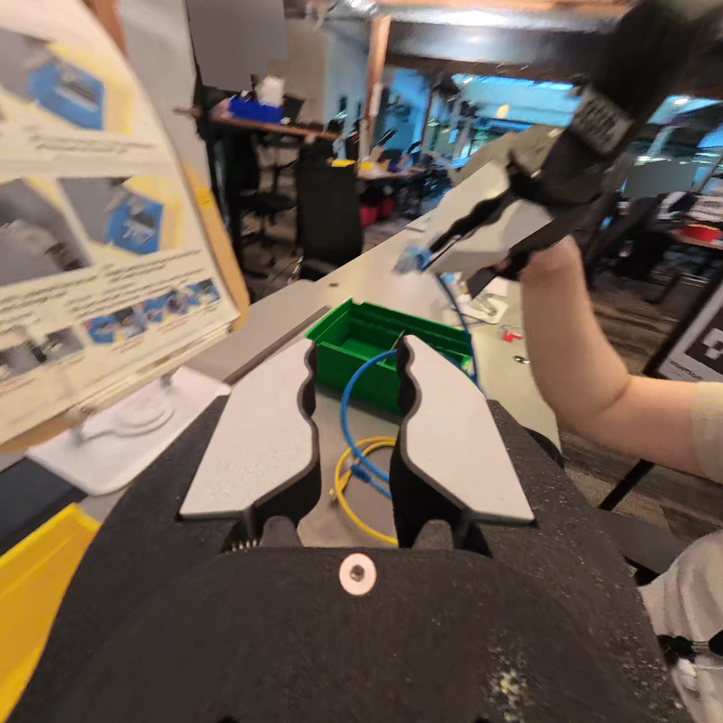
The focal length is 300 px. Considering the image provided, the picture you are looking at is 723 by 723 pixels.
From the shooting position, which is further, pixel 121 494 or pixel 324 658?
pixel 121 494

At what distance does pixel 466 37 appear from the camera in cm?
472.0

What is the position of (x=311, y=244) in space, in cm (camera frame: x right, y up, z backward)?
(-24.4, 57.4, -148.5)

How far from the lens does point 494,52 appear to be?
4.698 meters

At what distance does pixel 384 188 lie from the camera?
4.879 metres

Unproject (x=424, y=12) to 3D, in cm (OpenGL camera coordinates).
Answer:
(90.8, 505.0, -439.5)

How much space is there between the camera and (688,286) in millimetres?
3249

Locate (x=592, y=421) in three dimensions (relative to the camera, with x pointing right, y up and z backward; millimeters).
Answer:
(294, -76, -386)

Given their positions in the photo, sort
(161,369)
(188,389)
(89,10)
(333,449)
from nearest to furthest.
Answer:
(161,369) < (333,449) < (188,389) < (89,10)

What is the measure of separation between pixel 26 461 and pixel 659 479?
225.4cm

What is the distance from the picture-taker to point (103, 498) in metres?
0.365

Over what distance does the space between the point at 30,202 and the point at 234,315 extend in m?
0.229

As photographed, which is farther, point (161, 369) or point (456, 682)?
point (161, 369)

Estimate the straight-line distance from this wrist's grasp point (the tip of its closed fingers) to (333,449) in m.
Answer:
0.359

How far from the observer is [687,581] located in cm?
31.3

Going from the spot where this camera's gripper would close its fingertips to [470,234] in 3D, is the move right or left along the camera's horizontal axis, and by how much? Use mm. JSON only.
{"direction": "right", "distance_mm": 81}

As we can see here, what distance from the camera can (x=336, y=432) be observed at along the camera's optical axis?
499mm

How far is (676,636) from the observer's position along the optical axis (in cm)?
29.0

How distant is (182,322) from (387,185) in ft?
17.848

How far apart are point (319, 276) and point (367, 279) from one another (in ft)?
1.127

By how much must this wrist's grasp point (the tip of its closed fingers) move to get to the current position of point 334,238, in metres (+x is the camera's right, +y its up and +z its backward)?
(-0.141, 0.634, -1.440)

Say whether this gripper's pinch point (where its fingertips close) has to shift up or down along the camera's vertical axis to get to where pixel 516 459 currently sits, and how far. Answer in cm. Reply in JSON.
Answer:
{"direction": "down", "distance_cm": 3.3}

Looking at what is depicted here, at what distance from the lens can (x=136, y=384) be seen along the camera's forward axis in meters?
0.331

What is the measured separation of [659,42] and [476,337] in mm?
719

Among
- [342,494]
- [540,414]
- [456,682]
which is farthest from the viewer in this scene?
[540,414]

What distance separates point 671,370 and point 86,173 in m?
1.125

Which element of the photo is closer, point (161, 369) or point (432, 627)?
point (432, 627)
